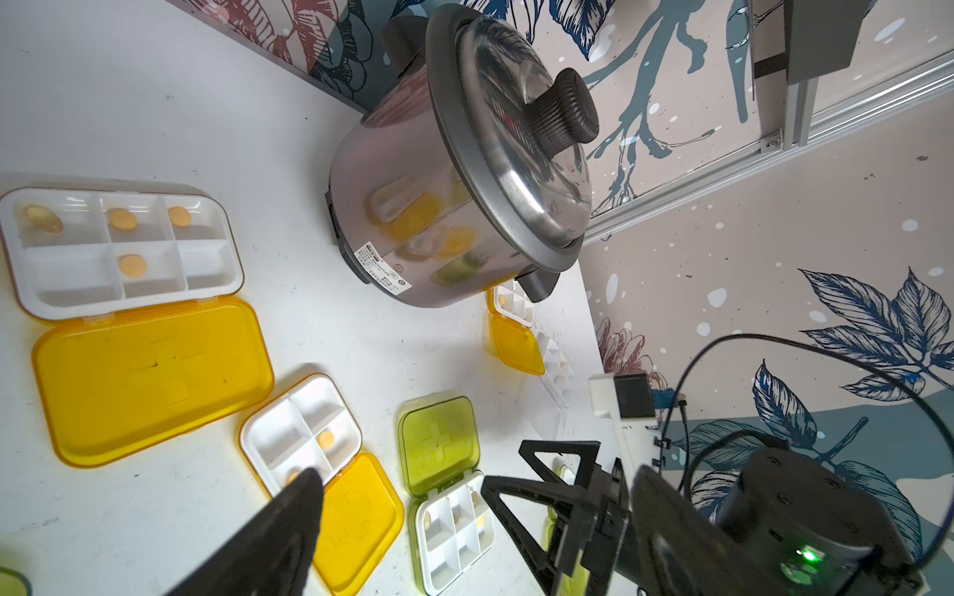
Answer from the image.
Should the end effector go left or right so it's aligned with the lid at pixel [144, 373]? Answer in a sentence.
Answer: To reach the lid at pixel [144, 373], the hand has to go left.
If the hand keeps moving straight where it points, how far until the fingertips are level with the lid at pixel [144, 373]? Answer in a sentence.
Answer: Along where the gripper points, the separation between its tips and the lid at pixel [144, 373] is 9.0 cm.
